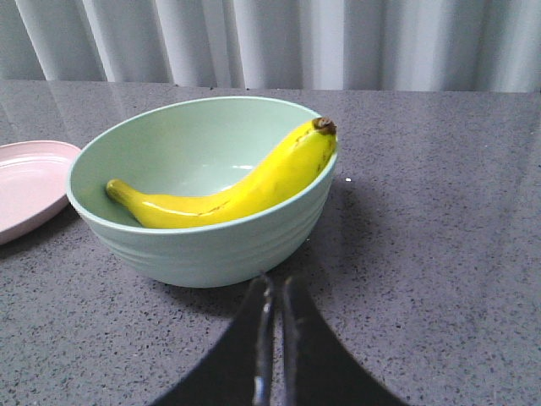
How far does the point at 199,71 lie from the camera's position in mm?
699

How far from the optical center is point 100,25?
27.32 inches

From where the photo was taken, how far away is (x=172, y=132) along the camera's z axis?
0.384 meters

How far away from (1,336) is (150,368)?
0.119 metres

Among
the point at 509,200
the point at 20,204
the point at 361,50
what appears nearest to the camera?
the point at 509,200

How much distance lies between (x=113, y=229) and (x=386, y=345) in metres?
0.184

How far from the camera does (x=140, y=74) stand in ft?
2.455

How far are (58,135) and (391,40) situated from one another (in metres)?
0.487

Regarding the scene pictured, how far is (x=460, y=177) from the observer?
413 mm

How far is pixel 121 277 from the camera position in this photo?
334mm

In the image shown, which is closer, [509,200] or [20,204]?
[509,200]

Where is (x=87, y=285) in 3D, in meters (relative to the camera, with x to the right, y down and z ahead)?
(-0.147, 0.072, 0.330)

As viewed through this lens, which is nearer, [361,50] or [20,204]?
[20,204]

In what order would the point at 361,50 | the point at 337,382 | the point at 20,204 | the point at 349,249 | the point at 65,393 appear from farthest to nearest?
1. the point at 361,50
2. the point at 20,204
3. the point at 349,249
4. the point at 65,393
5. the point at 337,382

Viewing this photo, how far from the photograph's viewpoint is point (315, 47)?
2.048 feet

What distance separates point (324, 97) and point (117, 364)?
460 mm

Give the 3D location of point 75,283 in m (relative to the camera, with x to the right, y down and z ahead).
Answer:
(-0.158, 0.071, 0.333)

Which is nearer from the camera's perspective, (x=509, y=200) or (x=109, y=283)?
(x=109, y=283)

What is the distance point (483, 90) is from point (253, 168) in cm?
39.8

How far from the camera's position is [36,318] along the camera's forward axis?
0.306 m

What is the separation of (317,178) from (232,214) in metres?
0.080

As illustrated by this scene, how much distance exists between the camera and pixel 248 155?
1.301 ft

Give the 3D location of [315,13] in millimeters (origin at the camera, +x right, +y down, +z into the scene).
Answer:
(60, -257, 595)
